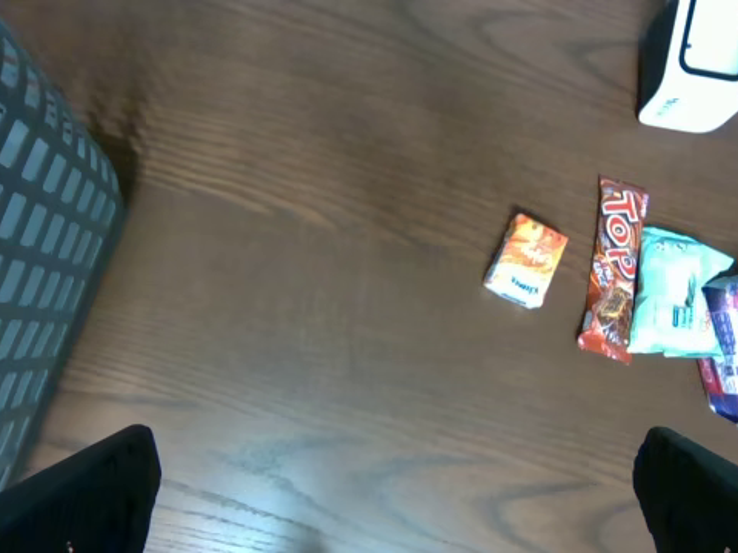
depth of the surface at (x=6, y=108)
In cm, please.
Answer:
about 26.4 cm
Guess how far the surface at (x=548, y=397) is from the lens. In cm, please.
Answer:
about 46.0 cm
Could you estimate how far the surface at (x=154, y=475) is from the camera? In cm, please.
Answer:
about 9.9 cm
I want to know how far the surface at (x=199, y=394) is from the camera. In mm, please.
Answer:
about 448 mm
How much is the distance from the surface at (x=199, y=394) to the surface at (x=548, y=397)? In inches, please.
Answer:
about 12.5 in
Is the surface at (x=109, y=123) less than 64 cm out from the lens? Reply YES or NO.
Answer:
YES
